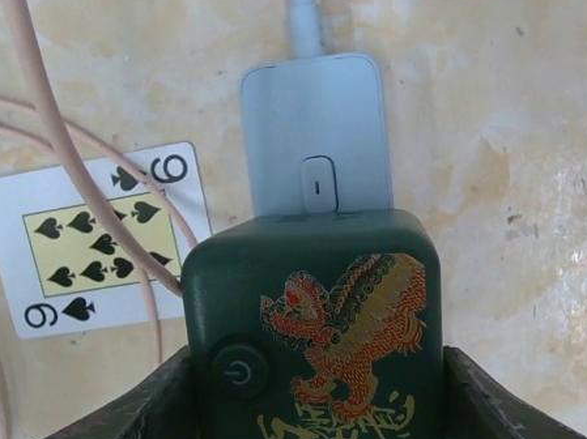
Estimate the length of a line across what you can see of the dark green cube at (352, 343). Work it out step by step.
True size ≈ 5.4 cm
Edges: (191, 350), (441, 340)
Size in the image = sqrt((441 - 191)^2 + (350 - 340)^2) = 250 px
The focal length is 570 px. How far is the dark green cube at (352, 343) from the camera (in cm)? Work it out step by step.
Depth = focal length * true size / size in the image = 570 * 5.4 / 250 = 12.3 cm
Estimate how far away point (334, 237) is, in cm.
11.8
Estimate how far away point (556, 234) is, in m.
0.195
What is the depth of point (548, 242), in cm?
19.5
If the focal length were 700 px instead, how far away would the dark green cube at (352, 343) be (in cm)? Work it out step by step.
Depth = focal length * true size / size in the image = 700 * 5.4 / 250 = 15.1 cm
